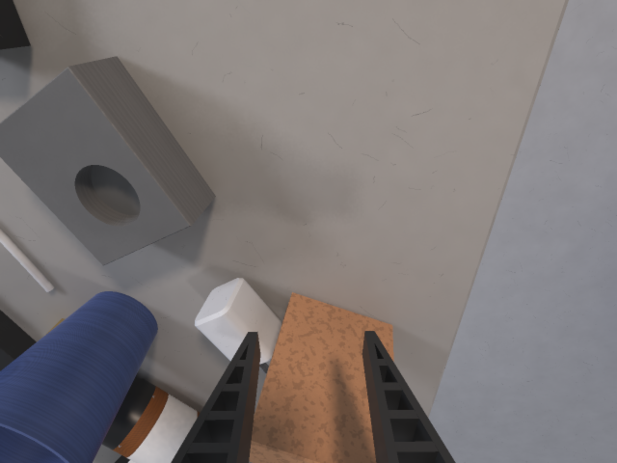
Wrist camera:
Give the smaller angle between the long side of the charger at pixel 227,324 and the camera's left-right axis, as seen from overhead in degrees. 56
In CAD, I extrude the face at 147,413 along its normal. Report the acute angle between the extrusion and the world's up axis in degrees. 80
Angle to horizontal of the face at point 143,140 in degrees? 90
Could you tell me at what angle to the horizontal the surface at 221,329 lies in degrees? 0
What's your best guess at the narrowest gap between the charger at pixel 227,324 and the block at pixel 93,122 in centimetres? 5.2
